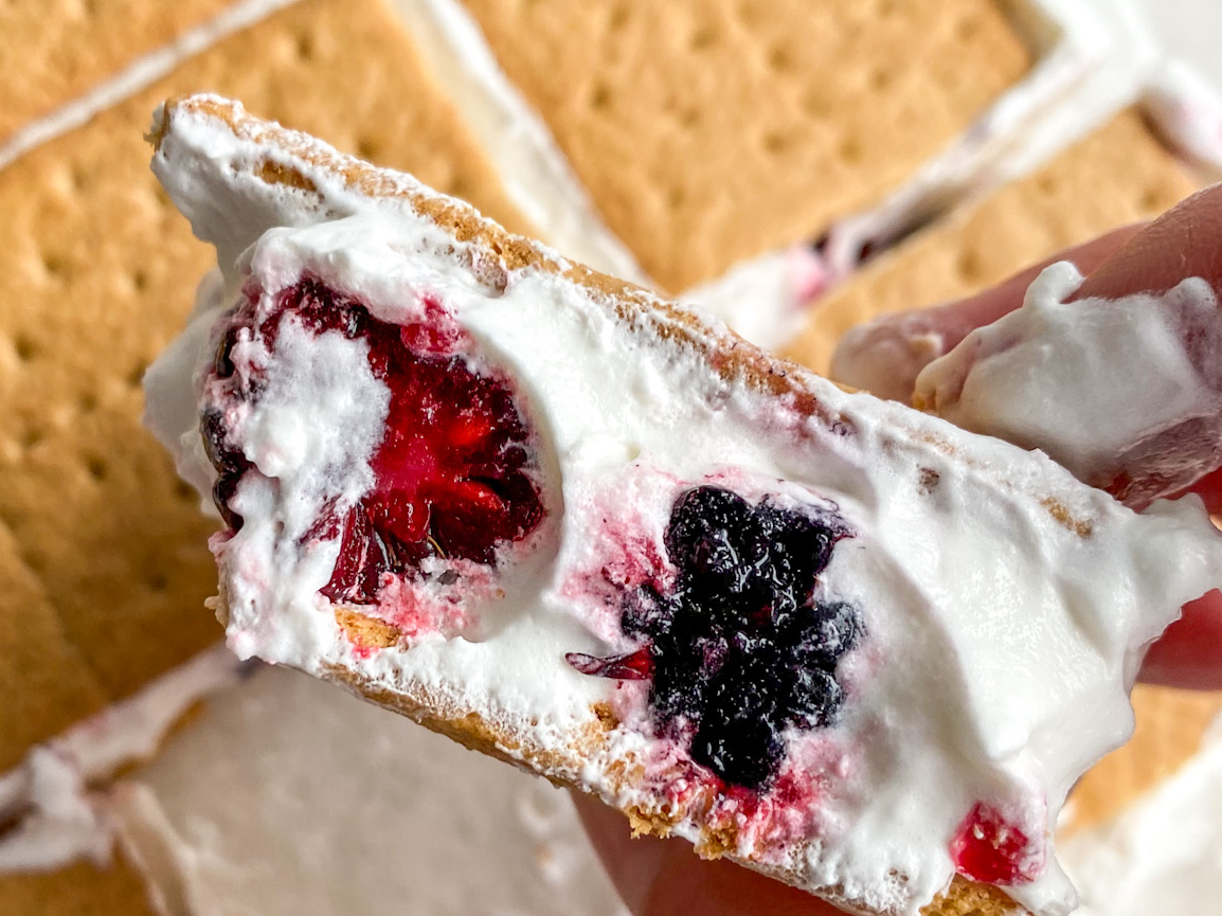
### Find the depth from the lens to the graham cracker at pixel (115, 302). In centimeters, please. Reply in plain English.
The distance from the camera to the graham cracker at pixel (115, 302) comes out to 20.4 centimeters.

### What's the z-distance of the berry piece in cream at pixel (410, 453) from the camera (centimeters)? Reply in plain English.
Seen from the camera, the berry piece in cream at pixel (410, 453) lies at a depth of 13.4 centimeters.

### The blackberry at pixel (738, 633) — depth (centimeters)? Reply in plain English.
The blackberry at pixel (738, 633) has a depth from the camera of 13.1 centimeters.

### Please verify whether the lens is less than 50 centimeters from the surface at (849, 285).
Yes

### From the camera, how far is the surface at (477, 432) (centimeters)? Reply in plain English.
The range from the camera to the surface at (477, 432) is 13.4 centimeters.

